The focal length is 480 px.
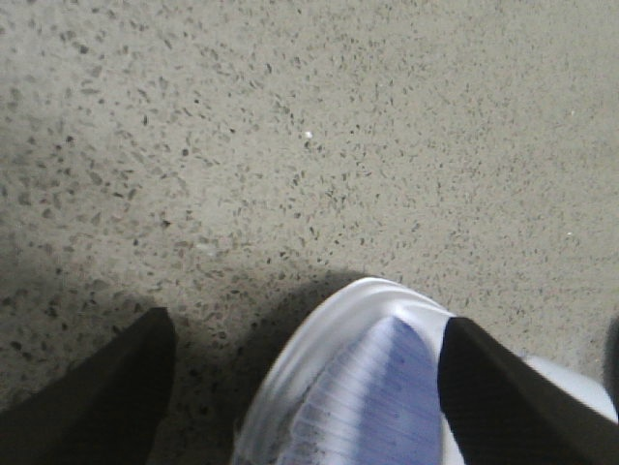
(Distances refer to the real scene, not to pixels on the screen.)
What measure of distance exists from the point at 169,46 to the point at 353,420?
122mm

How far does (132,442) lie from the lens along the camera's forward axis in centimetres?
9.2

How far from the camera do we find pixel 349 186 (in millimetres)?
179

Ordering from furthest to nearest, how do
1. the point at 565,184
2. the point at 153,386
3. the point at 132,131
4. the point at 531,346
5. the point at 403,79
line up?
the point at 565,184, the point at 531,346, the point at 403,79, the point at 132,131, the point at 153,386

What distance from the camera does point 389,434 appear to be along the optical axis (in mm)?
146

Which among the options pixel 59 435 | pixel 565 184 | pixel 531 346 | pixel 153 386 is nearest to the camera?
pixel 59 435

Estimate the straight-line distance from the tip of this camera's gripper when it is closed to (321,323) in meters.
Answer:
0.018

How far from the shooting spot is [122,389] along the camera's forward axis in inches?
3.35

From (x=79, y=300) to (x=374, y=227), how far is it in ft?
0.351

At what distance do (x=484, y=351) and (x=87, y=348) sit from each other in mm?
92

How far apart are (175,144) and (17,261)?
50 millimetres

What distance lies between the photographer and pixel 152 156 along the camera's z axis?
133 mm

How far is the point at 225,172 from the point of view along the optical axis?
14.6 cm

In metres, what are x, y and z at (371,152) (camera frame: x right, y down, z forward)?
(0.024, -0.024, 0.188)

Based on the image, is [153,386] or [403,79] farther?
[403,79]

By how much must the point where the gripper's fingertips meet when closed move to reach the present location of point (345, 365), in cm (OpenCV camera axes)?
(1.1, 1.1, 2.3)

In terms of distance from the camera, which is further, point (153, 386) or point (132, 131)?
point (132, 131)

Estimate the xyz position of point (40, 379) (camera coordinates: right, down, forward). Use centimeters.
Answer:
(-6.2, 3.8, 11.1)

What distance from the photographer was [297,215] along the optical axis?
16.2cm

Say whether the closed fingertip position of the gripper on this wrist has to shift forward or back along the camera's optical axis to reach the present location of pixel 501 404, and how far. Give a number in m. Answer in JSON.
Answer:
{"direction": "back", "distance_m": 0.030}

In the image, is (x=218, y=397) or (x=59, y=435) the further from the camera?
(x=218, y=397)

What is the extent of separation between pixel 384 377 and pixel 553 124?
0.696 feet

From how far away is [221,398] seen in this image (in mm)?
138

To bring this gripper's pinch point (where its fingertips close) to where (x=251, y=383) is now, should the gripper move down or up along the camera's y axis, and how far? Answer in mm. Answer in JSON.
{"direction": "down", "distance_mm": 18}

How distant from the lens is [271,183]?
0.157 meters

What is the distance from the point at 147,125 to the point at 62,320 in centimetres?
5.5

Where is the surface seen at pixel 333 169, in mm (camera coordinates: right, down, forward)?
(8, -16, 174)
